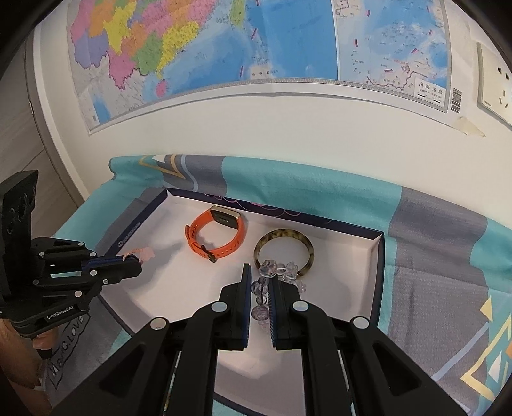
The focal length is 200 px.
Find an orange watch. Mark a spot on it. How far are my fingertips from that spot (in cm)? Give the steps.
Where the fingertips would meet: pixel (259, 274), depth ≈ 12.9 cm
Orange watch: pixel (223, 215), depth ≈ 22.8 cm
Ahead = object depth - fingertip depth = 22.8 - 12.9 = 9.9 cm
Right of the fingertips ≈ -4.1 cm
Down from the fingertips ≈ -4.2 cm
Straight-line distance = sqrt(ahead^2 + right^2 + down^2) = sqrt(9.9^2 + (-4.1)^2 + (-4.2)^2) = 11.5 cm
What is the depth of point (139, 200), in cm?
32.0
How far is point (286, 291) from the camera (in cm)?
9.2
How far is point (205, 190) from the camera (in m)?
0.34
